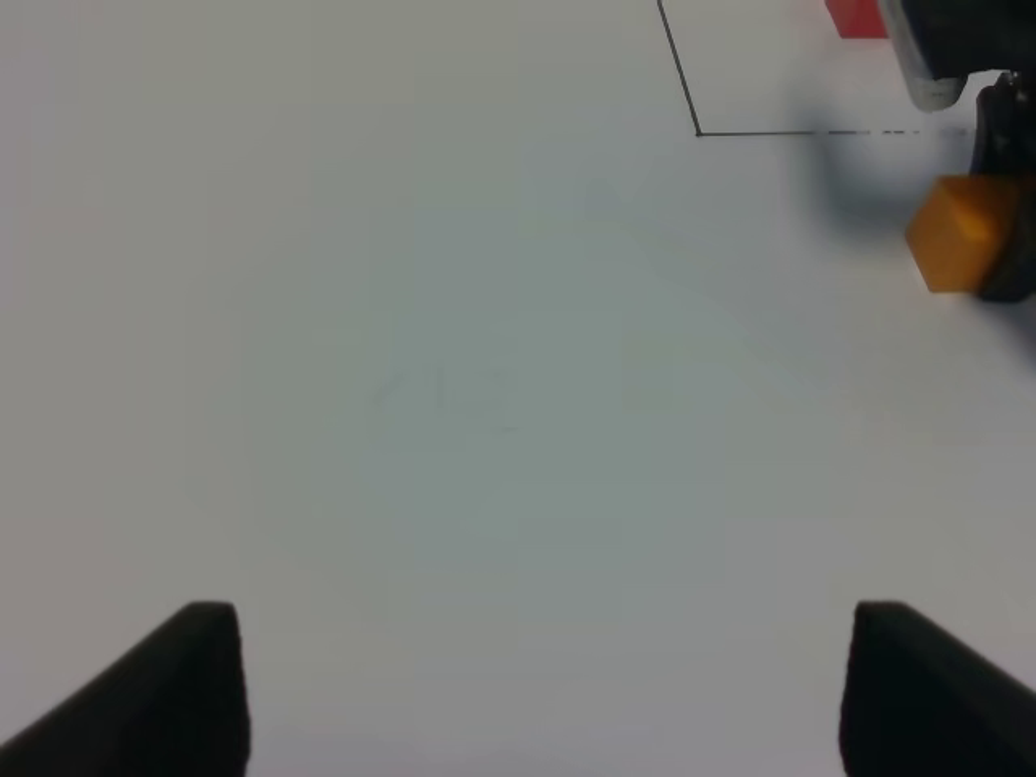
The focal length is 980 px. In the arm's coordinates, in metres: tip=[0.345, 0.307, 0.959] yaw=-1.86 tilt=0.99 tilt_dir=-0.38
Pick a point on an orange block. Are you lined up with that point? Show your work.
Orange block: pixel (963, 232)
Where the gripper would land, going straight down: below the picture
Gap right in the picture ~ 0.229 m
Gap up in the picture ~ 0.271 m
Picture right, in the arm's axes = (cos(yaw), sin(yaw)) = (cos(-1.86), sin(-1.86)) = (-0.285, -0.958)
Picture up, in the arm's axes = (-sin(yaw), cos(yaw)) = (0.958, -0.285)
Move = gap right * picture right + gap up * picture up = 0.229 * (-0.285, -0.958) + 0.271 * (0.958, -0.285) = (0.194, -0.297) m
Goal = tip + move = (0.345, 0.307) + (0.194, -0.297) = (0.539, 0.010) m
Length of the move = sqrt(0.194**2 + (-0.297)**2) = 0.355 m
Lined up (within 0.02 m)? 0.355 >= 0.02, so no
